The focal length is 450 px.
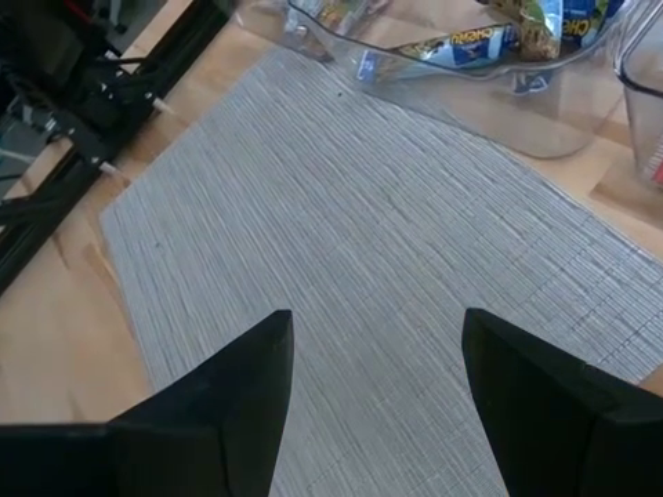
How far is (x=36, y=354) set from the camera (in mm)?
503

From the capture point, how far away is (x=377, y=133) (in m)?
0.401

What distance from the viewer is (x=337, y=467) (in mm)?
299

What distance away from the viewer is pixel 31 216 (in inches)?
22.33

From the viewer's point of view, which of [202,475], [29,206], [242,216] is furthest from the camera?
[29,206]

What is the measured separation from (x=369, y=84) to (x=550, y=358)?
1.294 ft

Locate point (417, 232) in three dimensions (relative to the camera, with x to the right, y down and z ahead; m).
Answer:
(0.066, -0.012, 0.342)

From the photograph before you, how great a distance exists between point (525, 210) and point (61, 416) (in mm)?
467

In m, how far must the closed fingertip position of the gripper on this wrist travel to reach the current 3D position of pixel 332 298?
0.246

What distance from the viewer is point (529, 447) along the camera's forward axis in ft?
0.246

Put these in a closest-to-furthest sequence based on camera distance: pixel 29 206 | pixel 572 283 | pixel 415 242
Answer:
1. pixel 572 283
2. pixel 415 242
3. pixel 29 206

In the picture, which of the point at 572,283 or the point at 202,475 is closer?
the point at 202,475

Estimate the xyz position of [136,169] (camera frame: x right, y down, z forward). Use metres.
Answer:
(-0.243, -0.099, 0.559)

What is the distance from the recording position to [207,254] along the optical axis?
439mm

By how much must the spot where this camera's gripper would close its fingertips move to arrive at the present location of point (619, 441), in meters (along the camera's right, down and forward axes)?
(0.024, 0.005, -0.055)

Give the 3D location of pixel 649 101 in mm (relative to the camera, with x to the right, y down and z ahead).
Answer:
(154, -71, 214)

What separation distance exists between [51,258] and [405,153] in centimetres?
46.8

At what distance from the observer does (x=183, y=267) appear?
448 mm

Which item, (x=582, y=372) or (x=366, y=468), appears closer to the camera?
(x=582, y=372)

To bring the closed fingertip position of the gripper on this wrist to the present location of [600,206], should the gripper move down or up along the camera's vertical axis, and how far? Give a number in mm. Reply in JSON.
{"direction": "up", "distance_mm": 46}

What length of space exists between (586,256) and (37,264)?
0.617m

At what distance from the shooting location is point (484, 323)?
9.4cm

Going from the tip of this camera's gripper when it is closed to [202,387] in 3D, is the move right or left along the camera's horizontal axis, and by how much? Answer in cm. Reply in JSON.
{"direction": "left", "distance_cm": 3.1}

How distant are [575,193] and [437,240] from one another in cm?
9.7

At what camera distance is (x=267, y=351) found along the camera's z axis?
8.1 centimetres

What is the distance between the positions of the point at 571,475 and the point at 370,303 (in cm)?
27.2
